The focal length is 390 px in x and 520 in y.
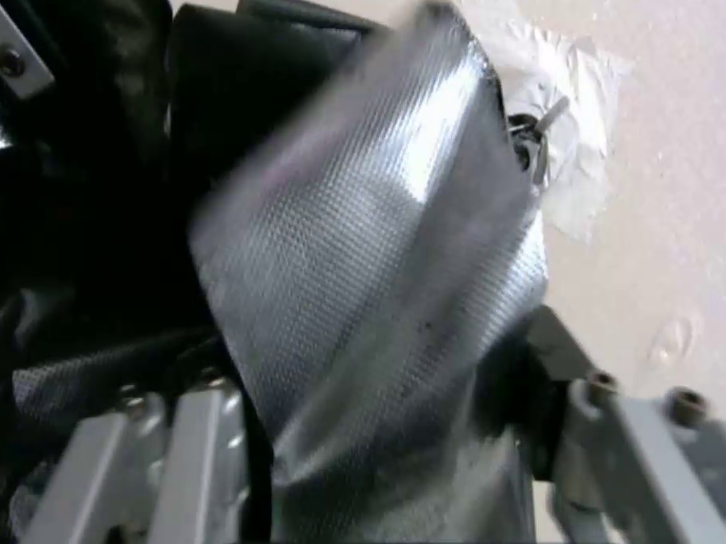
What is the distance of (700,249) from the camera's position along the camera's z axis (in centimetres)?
27.6

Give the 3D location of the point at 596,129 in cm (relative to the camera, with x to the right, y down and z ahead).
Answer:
(16.7, -7.7, 27.5)

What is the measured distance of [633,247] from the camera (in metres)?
0.277

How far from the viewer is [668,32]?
0.896 ft

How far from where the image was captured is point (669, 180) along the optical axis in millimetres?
276

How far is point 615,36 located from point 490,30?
90mm

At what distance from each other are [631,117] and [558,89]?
0.055 meters

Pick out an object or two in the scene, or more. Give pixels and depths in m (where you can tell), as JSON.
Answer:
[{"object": "taped hook", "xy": [538, 136], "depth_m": 0.269}, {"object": "shiny trash bag", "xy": [364, 253]}]

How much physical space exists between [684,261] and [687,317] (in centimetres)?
3.1

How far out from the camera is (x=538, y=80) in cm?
27.3

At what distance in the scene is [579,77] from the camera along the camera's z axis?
0.902 ft

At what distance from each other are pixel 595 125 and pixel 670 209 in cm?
7.2

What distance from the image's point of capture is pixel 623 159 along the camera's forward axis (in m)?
0.275

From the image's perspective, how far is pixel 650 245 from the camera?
277 millimetres

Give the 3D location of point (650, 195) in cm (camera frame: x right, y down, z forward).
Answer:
(20.8, -4.1, 27.6)
